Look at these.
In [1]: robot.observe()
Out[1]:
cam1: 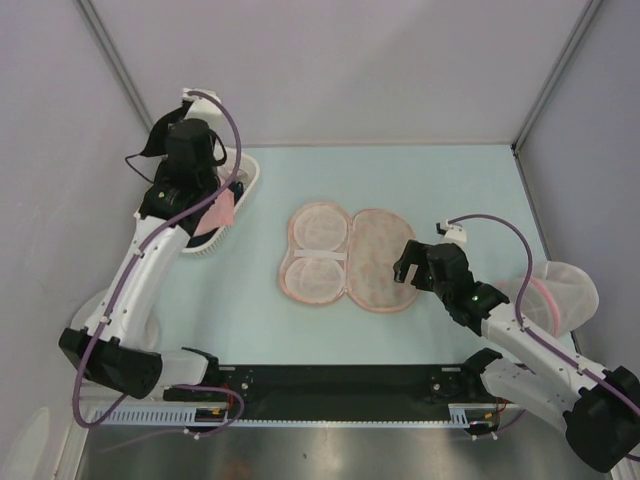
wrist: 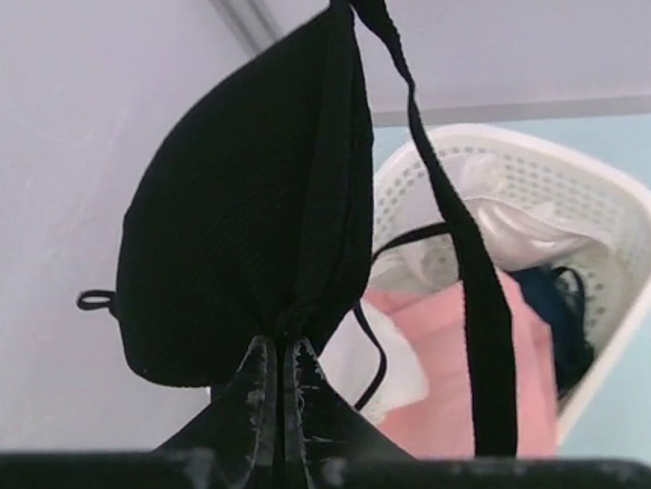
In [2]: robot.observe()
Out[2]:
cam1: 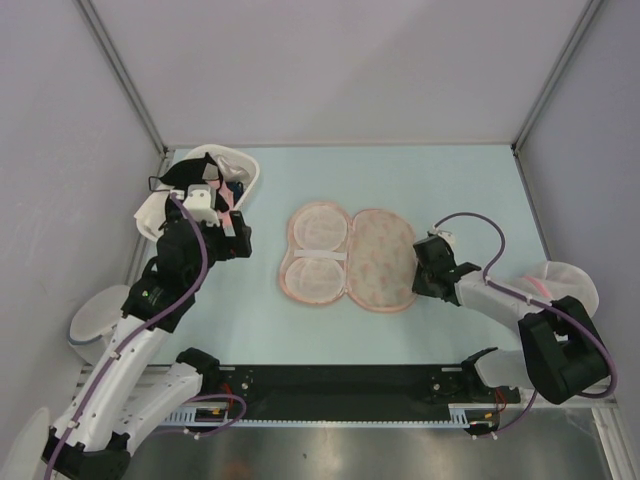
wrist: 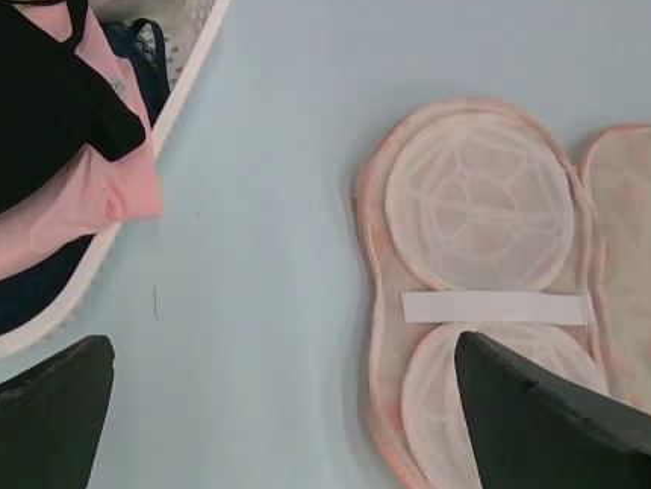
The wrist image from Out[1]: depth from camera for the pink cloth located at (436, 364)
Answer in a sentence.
That's 42.1 cm.

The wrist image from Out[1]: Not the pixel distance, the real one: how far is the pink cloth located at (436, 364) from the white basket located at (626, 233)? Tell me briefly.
roughly 16.9 cm

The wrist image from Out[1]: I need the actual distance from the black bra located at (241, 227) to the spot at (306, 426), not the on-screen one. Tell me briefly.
Around 7.1 cm, point to point.

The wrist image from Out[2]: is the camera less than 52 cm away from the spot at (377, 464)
Yes

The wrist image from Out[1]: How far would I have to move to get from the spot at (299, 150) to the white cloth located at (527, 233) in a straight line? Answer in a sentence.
My estimate is 32.7 cm.

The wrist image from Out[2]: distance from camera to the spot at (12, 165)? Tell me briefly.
Estimated at 28.2 cm.

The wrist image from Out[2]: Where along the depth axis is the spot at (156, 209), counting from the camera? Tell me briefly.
32.4 cm, roughly.

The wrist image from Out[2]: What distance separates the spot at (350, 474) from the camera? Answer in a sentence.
I'd say 37.5 cm.

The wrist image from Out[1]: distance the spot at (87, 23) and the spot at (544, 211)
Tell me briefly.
Just about 36.9 cm.

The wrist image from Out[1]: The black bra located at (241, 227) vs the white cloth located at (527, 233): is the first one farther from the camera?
No

